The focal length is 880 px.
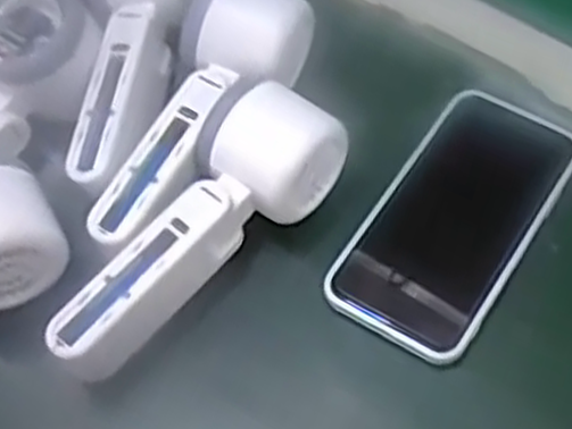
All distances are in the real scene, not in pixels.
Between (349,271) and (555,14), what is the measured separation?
1.11 metres

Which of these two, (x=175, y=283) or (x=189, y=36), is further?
(x=189, y=36)

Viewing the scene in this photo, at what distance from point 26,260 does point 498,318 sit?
0.22 meters

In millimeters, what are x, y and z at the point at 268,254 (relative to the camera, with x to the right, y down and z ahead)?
(-8, 20, 424)

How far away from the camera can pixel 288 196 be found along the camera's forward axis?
0.41 meters

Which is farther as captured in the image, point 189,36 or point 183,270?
point 189,36

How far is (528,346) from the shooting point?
0.39m

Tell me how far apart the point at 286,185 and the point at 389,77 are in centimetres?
9.6

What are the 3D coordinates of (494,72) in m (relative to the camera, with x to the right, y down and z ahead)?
(0.111, -0.076, 0.462)

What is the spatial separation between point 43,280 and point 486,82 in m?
0.24

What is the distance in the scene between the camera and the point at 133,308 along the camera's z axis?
0.38m

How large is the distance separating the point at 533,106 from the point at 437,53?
5.8 cm

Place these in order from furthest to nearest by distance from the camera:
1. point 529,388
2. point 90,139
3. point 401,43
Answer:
point 401,43, point 90,139, point 529,388

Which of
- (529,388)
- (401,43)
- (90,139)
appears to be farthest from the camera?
(401,43)

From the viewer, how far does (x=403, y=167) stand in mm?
435

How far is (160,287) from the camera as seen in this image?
386mm

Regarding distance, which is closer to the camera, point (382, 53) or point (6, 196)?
point (6, 196)

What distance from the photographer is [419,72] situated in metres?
0.46

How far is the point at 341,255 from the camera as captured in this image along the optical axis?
16.45 inches

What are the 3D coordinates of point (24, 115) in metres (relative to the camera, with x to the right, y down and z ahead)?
(-0.128, -0.049, 0.443)

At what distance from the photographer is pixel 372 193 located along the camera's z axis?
430mm

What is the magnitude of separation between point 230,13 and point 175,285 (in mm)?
144

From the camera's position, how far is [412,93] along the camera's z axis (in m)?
0.45
